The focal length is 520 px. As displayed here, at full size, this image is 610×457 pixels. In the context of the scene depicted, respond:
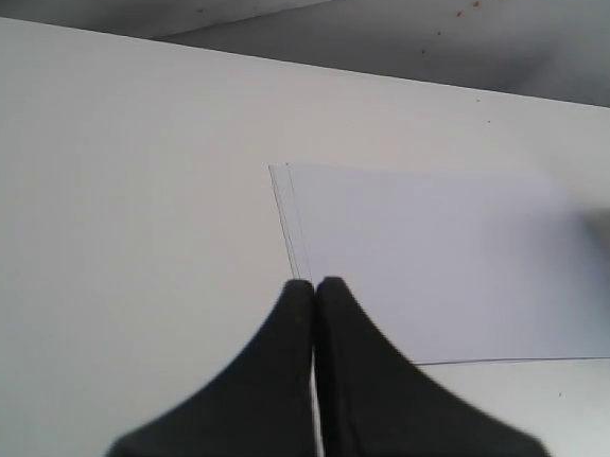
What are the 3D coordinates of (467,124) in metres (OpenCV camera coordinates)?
(0.196, -0.126, 0.624)

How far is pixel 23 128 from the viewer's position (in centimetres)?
44.8

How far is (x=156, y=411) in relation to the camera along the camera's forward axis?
11.65 inches

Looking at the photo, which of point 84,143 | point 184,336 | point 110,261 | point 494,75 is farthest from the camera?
point 494,75

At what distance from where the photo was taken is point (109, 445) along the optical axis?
279mm

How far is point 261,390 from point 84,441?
247mm

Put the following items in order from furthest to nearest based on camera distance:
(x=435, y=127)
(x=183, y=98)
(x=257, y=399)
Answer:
(x=435, y=127) > (x=183, y=98) > (x=257, y=399)

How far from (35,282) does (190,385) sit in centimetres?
12.3

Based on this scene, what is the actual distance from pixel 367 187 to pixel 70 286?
10.51 inches

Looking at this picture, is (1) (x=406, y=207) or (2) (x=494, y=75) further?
(2) (x=494, y=75)

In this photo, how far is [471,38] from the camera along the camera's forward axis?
0.789 metres

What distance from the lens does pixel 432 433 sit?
0.060m

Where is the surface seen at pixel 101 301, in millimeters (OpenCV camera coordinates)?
(-130, 46, 339)

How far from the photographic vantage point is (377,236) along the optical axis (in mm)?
439

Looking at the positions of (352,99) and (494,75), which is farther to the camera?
(494,75)

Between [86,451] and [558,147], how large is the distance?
22.90 inches

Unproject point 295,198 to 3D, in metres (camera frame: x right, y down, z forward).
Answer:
(-0.008, -0.026, 0.455)

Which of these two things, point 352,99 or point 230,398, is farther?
point 352,99

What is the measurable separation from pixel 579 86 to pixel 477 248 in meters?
0.567

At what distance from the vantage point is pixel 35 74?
51.3 centimetres

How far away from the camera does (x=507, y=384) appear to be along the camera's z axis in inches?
13.97

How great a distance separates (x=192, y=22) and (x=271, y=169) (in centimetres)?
36.2

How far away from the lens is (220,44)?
0.759m
